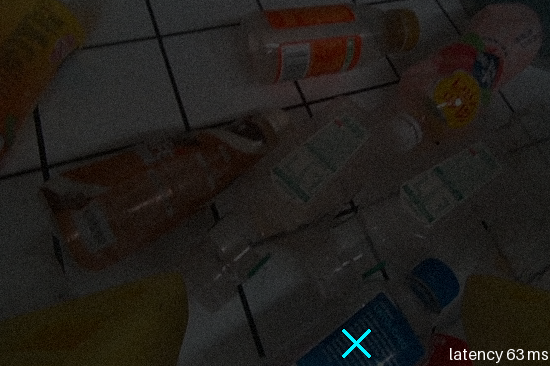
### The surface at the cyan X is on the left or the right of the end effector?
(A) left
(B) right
B

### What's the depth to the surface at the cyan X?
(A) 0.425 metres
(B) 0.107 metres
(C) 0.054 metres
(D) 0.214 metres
D

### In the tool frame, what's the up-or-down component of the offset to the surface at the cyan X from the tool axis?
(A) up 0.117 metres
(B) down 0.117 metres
B

